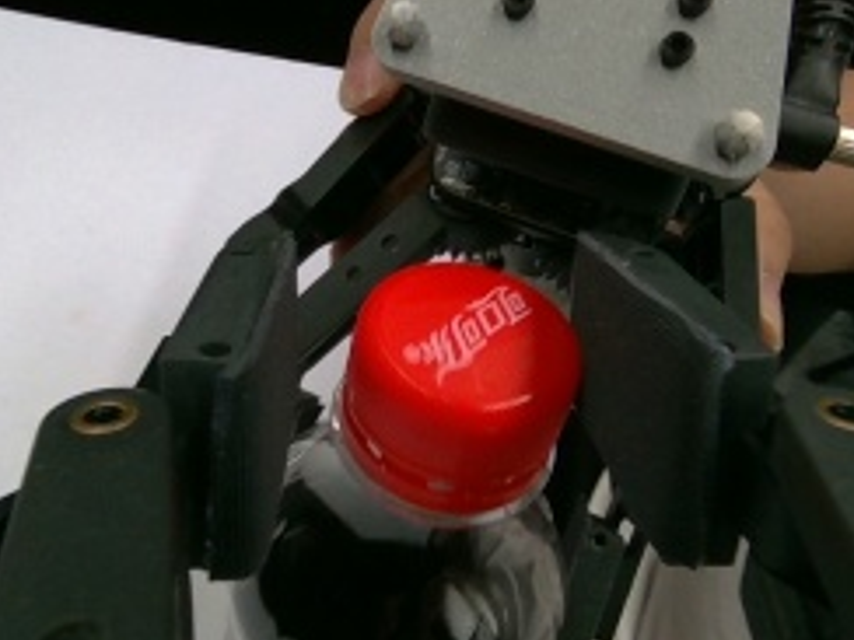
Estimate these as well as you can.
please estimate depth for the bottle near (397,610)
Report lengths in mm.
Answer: Approximately 113 mm.
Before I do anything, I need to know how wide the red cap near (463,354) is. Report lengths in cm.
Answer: Best guess: 3.0 cm.
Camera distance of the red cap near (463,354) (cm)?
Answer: I'd estimate 10.2 cm.
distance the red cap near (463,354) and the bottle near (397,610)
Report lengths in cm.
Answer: It's about 4.2 cm.
